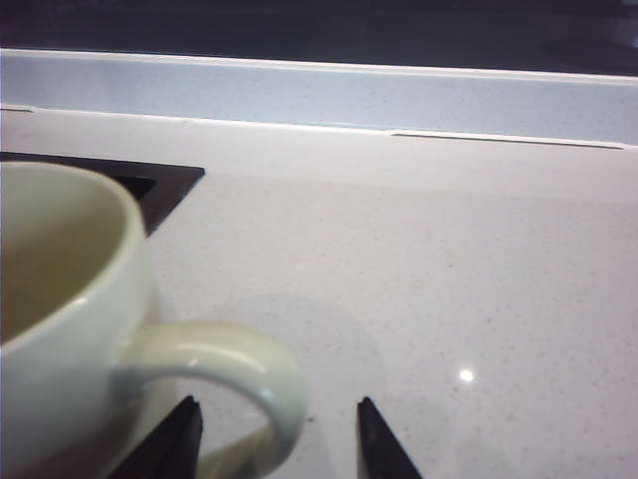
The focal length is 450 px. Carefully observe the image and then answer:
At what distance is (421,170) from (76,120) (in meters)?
0.325

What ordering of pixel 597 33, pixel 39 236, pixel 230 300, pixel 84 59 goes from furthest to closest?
pixel 84 59
pixel 597 33
pixel 230 300
pixel 39 236

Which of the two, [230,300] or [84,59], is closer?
[230,300]

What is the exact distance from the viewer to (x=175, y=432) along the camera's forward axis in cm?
8.6

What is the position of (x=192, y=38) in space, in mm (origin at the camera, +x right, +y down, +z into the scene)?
(-120, -182, 415)

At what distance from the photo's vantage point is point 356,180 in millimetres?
333

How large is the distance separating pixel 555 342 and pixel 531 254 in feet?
0.225

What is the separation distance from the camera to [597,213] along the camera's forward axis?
296 millimetres

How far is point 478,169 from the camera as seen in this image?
1.151 ft

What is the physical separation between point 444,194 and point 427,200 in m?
0.017

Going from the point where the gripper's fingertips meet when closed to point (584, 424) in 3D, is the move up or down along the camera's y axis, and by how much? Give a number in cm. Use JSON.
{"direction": "down", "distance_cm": 3.1}

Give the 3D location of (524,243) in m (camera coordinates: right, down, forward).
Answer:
(0.116, 0.003, 0.264)

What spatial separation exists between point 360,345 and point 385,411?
33 millimetres

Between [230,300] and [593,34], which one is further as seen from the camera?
[593,34]

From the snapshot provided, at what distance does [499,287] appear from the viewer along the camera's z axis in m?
0.230

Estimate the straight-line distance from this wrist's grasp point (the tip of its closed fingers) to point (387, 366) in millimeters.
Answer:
98

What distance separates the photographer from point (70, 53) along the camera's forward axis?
42.4 cm

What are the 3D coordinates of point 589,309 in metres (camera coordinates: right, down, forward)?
(0.126, 0.034, 0.217)

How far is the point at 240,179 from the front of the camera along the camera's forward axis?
332 mm

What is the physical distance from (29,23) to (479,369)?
1.620ft

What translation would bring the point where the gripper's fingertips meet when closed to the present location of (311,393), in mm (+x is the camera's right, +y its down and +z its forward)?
(4, 23, 79)

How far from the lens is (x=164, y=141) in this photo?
15.35 inches

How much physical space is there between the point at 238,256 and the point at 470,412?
5.53 inches

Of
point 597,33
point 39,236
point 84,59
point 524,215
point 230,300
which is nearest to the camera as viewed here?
point 39,236

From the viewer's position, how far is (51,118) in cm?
43.4

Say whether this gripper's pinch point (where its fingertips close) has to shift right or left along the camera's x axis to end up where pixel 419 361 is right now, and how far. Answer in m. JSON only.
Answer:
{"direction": "right", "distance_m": 0.048}

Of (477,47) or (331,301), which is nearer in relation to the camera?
(331,301)
